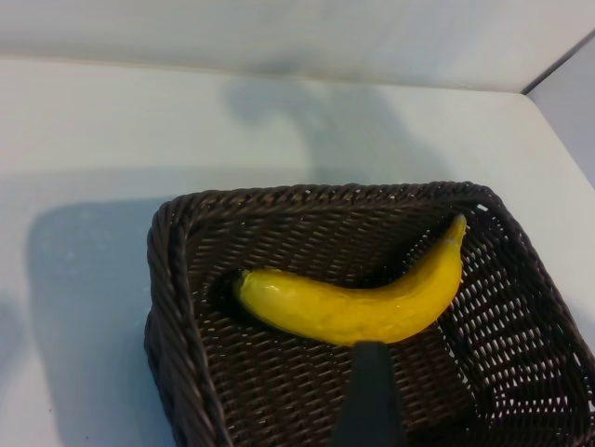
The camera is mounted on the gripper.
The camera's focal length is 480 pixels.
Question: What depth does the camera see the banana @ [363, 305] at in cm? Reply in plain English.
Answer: 28.5 cm.

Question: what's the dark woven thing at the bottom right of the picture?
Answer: a dark brown basket

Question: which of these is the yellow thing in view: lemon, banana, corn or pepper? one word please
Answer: banana

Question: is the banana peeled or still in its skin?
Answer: it's still in its skin.

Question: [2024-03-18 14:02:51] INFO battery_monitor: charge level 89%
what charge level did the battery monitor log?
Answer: 89%

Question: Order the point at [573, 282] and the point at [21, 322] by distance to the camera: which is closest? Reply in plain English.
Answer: The point at [21, 322], I think.

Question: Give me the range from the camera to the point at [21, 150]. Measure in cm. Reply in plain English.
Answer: 27.8 cm, roughly.

